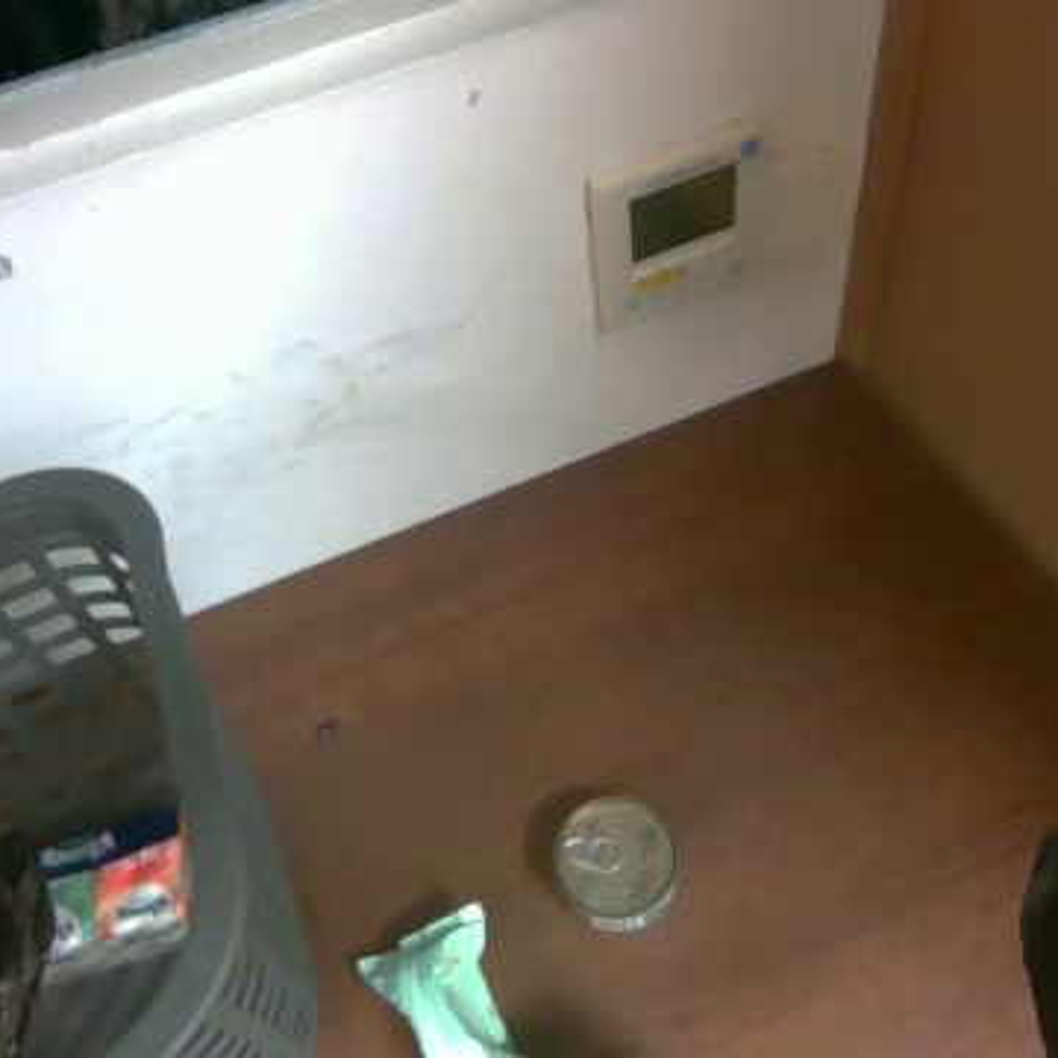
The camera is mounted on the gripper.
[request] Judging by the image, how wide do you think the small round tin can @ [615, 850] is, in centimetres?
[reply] Around 7.3 cm
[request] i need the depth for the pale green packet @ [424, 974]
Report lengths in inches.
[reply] Around 21.1 in
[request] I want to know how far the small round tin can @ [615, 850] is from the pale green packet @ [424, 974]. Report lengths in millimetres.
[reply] Around 133 mm
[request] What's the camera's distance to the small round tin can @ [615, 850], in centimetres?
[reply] Around 58.4 cm
